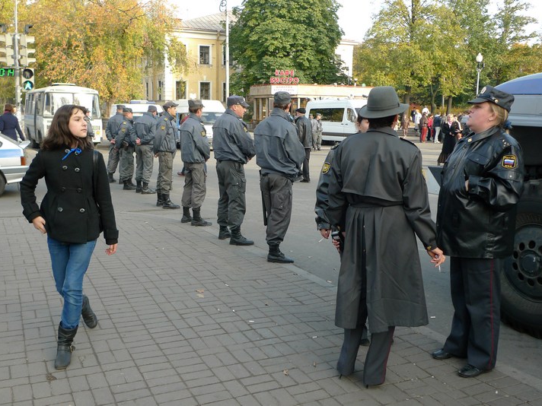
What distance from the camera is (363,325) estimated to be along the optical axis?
4135 mm

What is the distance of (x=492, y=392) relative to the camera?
3963mm

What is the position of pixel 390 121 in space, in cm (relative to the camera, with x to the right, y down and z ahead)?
(77, -53, 397)

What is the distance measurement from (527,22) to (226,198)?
5664cm

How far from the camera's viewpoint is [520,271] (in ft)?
16.4

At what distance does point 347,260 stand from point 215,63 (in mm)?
63718

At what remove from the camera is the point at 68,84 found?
93.8 feet

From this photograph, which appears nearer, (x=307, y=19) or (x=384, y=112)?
(x=384, y=112)

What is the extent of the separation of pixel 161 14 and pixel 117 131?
1735 cm

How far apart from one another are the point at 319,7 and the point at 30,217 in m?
49.4

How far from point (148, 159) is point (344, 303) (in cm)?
1049

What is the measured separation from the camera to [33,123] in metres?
28.7

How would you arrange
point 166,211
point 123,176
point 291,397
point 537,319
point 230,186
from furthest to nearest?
point 123,176 > point 166,211 > point 230,186 > point 537,319 > point 291,397

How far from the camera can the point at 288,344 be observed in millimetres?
4761

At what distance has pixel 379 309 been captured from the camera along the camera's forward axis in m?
3.89

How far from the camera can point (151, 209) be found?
38.9 feet

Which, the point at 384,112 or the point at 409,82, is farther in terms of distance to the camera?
the point at 409,82

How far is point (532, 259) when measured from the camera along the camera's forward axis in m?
4.91

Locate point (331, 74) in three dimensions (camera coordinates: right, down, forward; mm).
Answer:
(5159, -10996, 52545)

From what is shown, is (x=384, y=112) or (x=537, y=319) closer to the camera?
(x=384, y=112)

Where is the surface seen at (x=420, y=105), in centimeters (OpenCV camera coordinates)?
(1562, -1021, 6429)

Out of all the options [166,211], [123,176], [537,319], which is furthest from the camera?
[123,176]

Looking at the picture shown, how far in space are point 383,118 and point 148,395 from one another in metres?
2.29
